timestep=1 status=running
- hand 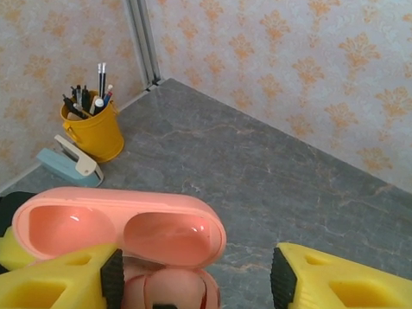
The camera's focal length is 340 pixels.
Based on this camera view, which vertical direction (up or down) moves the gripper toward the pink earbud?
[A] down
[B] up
A
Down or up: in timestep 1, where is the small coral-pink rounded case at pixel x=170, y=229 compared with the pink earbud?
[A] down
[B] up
B
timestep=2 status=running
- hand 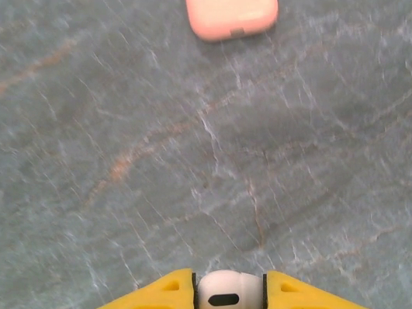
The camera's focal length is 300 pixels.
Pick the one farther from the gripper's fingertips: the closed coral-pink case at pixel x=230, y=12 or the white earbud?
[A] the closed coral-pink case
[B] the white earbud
A
